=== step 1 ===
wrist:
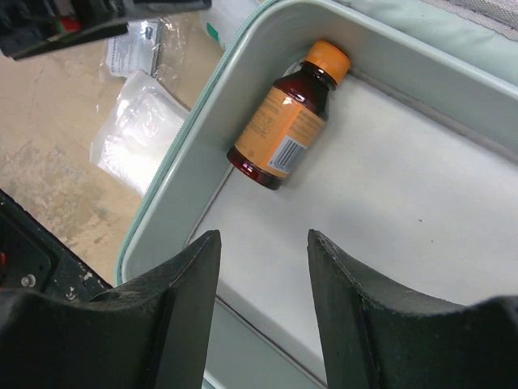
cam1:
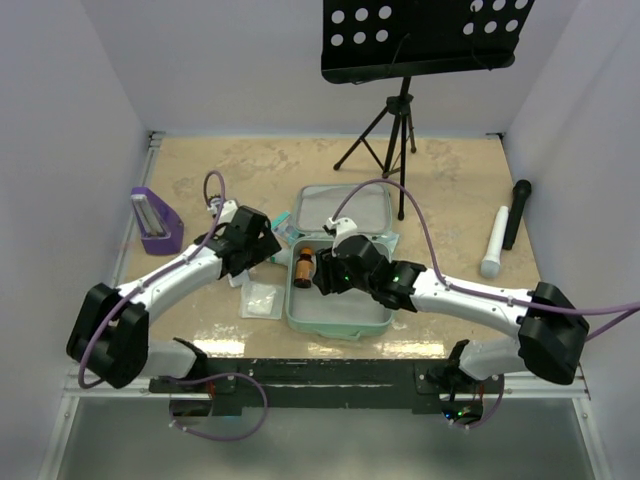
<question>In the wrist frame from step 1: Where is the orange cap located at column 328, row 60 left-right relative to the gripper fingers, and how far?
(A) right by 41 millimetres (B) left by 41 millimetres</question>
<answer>(A) right by 41 millimetres</answer>
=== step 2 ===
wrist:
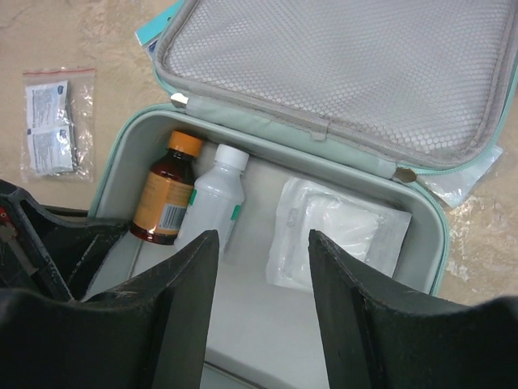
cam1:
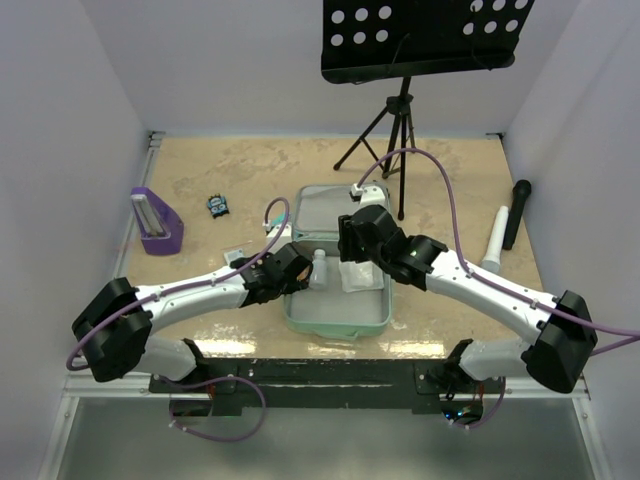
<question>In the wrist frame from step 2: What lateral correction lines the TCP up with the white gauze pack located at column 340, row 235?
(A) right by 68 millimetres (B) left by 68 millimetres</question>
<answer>(A) right by 68 millimetres</answer>
